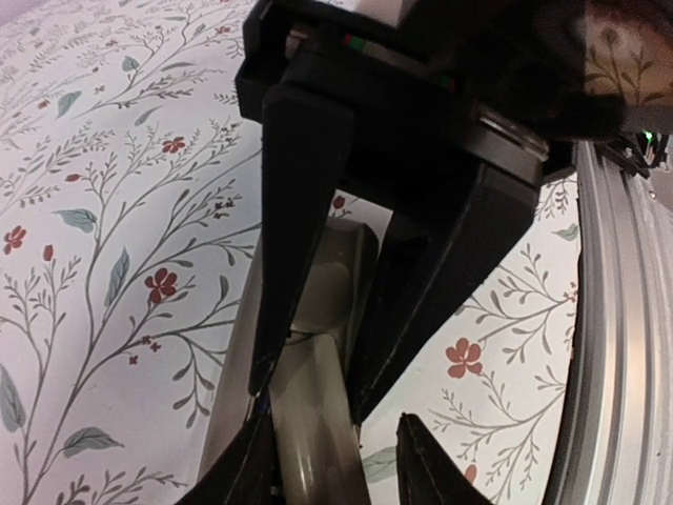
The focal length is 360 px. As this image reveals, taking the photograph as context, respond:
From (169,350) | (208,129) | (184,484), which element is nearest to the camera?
(184,484)

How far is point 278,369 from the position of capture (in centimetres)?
10.4

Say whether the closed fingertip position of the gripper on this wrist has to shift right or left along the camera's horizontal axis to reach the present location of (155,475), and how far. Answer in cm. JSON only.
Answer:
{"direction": "left", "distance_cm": 6.3}

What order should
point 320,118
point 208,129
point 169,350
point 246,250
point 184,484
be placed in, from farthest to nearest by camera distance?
1. point 208,129
2. point 246,250
3. point 169,350
4. point 184,484
5. point 320,118

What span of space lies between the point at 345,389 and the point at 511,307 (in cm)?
9.9

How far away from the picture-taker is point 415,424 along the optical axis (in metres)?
0.083

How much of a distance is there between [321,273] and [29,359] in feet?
0.429

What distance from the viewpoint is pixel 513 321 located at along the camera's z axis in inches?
6.04

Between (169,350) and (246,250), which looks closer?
(169,350)

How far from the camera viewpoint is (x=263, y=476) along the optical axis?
0.267ft

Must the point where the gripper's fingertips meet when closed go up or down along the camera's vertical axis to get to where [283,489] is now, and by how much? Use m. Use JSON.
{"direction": "down", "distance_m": 0.017}

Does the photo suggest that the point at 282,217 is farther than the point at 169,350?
No

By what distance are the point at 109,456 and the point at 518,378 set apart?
0.556ft

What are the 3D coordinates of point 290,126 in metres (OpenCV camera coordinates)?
(-0.009, -0.026, 0.074)

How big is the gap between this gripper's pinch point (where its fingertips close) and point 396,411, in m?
0.041

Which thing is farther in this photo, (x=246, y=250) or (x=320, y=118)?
(x=246, y=250)

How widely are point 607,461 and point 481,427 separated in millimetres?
80

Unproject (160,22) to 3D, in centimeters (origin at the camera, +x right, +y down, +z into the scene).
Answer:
(-16.9, -22.0, 27.6)

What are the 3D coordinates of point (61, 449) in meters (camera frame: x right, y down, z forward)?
(-0.103, 0.077, 0.094)

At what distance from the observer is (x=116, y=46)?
24.5 centimetres

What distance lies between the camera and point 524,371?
140 mm

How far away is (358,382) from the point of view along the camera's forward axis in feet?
0.326

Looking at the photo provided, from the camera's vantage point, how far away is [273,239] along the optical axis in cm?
8.0

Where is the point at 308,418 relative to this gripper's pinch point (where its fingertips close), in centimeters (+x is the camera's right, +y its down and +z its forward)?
(-0.7, -0.3, 0.0)

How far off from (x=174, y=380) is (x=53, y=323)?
6.3 centimetres

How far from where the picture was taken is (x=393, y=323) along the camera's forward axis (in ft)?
0.305

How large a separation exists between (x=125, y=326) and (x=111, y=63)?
23.0 cm
